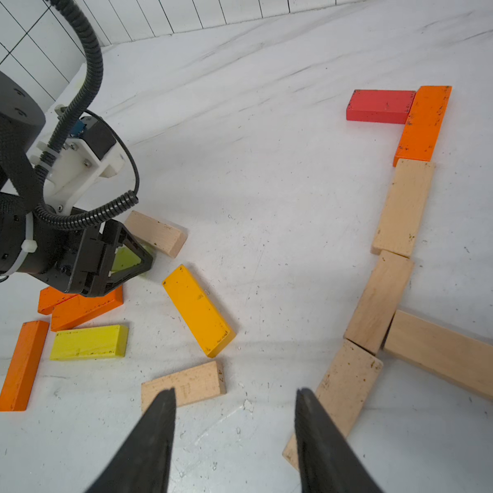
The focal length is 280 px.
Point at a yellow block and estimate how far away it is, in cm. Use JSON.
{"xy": [210, 329], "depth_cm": 24.9}
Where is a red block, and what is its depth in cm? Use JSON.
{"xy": [383, 107], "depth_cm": 28.9}
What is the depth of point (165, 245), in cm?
31.0
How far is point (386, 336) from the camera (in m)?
0.20
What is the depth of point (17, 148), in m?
0.16
